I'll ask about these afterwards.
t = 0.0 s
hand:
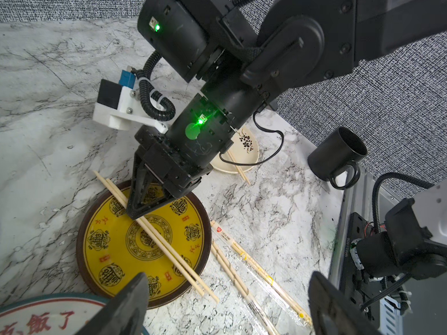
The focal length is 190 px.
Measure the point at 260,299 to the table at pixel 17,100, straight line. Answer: Estimated: 41.3 cm.
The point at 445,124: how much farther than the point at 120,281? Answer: The point at 445,124 is farther by 23.0 cm.
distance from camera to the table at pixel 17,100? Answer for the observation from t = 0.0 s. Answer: Looks like 26.8 cm.
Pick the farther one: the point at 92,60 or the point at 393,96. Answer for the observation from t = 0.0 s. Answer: I'd go with the point at 393,96.
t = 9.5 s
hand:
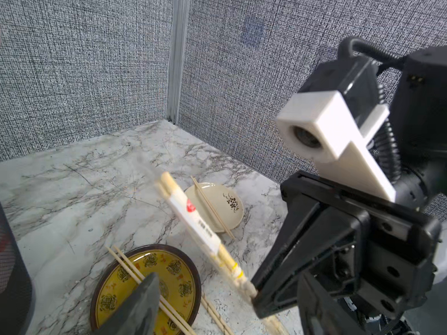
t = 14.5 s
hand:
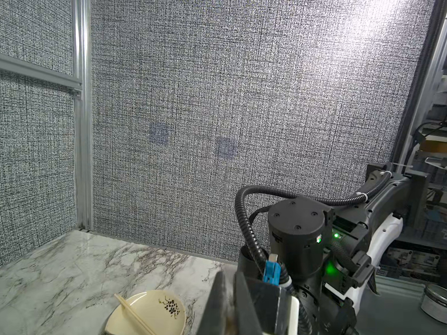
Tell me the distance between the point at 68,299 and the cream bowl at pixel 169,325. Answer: It's about 21.6 cm.
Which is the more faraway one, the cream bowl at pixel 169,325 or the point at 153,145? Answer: Looks like the point at 153,145.
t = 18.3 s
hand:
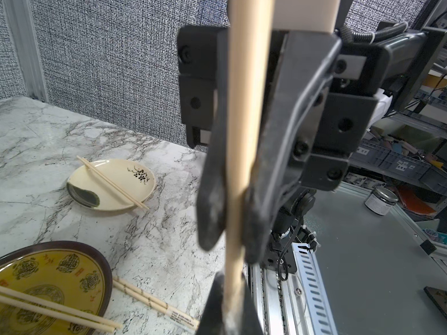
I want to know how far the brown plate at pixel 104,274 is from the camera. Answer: 24.6 cm or so.
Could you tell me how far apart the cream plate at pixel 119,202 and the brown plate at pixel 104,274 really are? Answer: Around 13.7 cm, point to point.
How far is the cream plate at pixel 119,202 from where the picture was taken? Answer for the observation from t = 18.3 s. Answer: It's 35.8 cm away.
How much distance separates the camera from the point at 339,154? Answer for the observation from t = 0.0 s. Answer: Its depth is about 40.3 cm.
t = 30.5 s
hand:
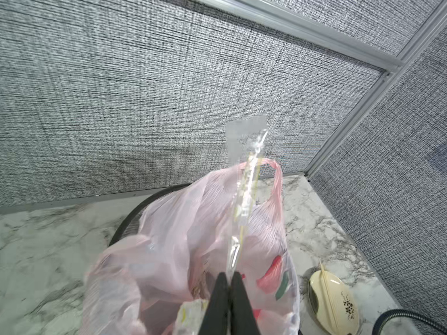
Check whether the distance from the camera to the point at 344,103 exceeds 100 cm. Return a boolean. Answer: false
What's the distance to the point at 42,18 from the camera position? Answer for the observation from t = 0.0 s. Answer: Somewhere near 39.1 cm.
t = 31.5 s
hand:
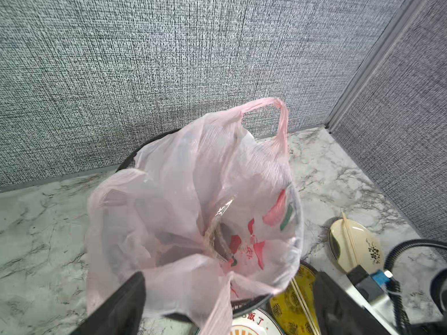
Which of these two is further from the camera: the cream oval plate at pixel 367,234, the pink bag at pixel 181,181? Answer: The cream oval plate sits farther back.
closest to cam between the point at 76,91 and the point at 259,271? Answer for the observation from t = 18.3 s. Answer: It's the point at 259,271.
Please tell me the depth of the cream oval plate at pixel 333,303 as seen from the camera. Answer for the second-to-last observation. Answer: The cream oval plate at pixel 333,303 sits about 51.6 cm away.
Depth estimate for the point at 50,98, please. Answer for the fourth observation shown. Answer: Estimated at 64.2 cm.
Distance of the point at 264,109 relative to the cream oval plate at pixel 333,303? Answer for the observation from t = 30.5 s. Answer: approx 53.9 cm
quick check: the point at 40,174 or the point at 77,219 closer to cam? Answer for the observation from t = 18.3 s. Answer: The point at 77,219, I think.
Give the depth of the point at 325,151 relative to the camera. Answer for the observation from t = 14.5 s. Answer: Roughly 58.3 cm.
